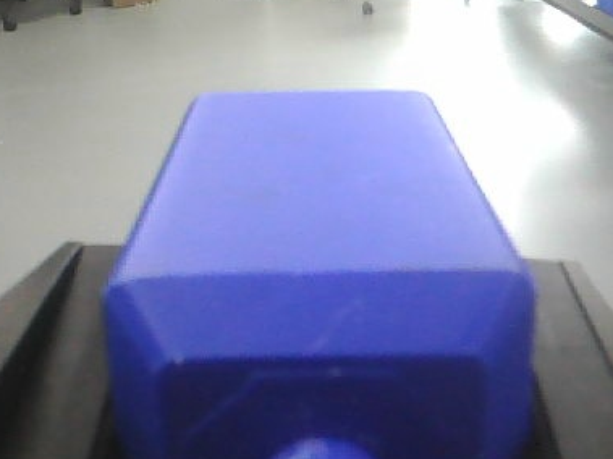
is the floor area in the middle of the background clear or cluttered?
Mostly clear
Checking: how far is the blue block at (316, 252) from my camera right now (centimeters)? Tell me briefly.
The depth is 8.1 cm.
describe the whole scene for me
A big blue object with bevelled edges fills the lower middle of the view, with dark gripper-like parts on its left and right. Behind it is a smooth grey floor with bright glare toward the right. A few caster wheels and a bit of a brown box-like item show along the top edge.
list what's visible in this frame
A large blue block-shaped object, dark gripper parts on either side, a shiny grey floor, and a few caster wheels and a brown box-like item at the top edge.
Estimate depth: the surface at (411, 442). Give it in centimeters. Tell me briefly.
7.6 cm or so.
